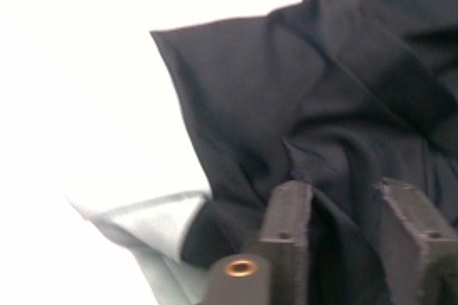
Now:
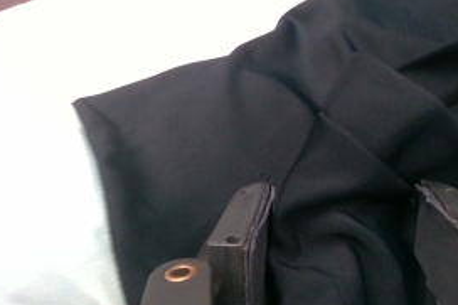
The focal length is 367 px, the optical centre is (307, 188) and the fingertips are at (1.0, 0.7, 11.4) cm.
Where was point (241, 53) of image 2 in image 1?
[276, 15]
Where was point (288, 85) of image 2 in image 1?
[310, 42]
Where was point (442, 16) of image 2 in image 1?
[438, 4]
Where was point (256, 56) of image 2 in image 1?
[288, 20]
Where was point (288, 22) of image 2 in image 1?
out of view
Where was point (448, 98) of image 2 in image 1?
[435, 66]
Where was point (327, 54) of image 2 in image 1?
[342, 23]
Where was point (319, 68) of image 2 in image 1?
[334, 33]
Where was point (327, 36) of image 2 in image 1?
[344, 9]
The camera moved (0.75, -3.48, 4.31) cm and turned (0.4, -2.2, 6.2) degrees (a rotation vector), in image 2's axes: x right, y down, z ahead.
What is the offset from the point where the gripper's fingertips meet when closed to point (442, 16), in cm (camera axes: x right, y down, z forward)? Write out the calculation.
Same point in image 1: (438, 4)
Lens distortion: small
Corrected for the turn = (438, 4) rotated by (-0.4, 2.2, -6.2) degrees = (433, -9)
Disparity in y = -9 - 16 = -25 px
Pixels from centre = -9 - 188 = -197 px
Depth = (focal length * move down - pixels from centre * move ahead) / disparity = (367 * (-3.48) - (-197) * 4.31) / (-25) = (-1277.16 - (-849.07)) / (-25) = -428.09 / (-25) = 17.1 cm
Right of the camera ≈ 6.4 cm
Down from the camera ≈ -8.2 cm
Offset = (right, down, depth) - fingertips = (6.4, -8.2, 17.1) - (1.0, 0.7, 11.4) = (5.4, -8.9, 5.7) cm
Between the fingers? no
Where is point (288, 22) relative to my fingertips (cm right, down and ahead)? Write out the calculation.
Same point in image 1: out of view, so can't triangulate
Depth by eye ≈ 18.0 cm
Right of the camera = (x - centre x) * depth / focal length = (288 - 307) * 18.0 / 367 = -0.9 cm
Down from the camera = (y - centre y) * depth / focal length = (22 - 188) * 18.0 / 367 = -8.1 cm
Offset = (right, down, depth) - fingertips = (-0.9, -8.1, 18.0) - (1.0, 0.7, 11.4) = (-1.9, -8.8, 6.6) cm
Between the fingers? no
